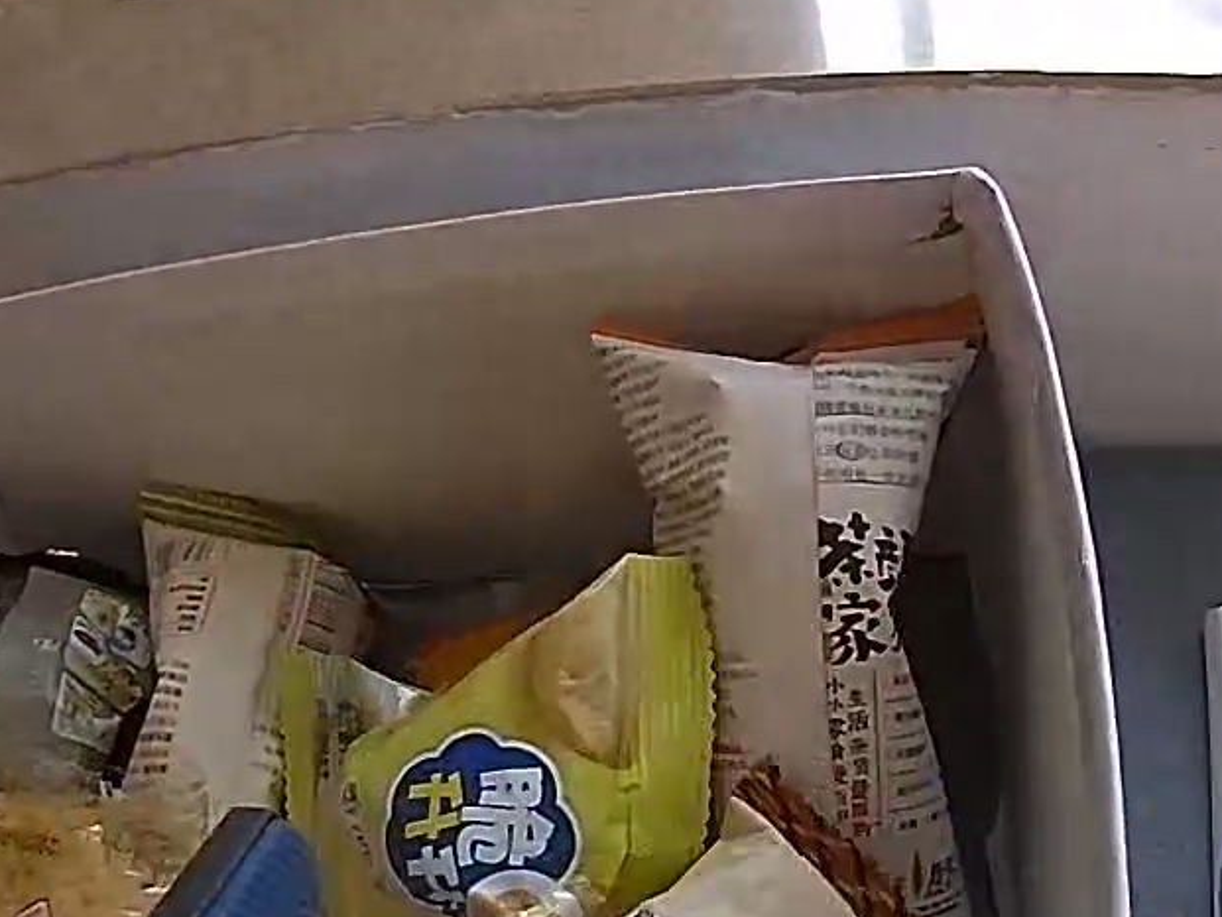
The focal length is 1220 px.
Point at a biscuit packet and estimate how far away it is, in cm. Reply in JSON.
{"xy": [544, 794], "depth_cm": 19.8}
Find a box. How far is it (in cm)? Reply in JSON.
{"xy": [402, 384], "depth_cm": 27.0}
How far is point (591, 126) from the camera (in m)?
0.283
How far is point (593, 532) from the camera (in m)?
0.298
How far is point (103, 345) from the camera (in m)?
0.263
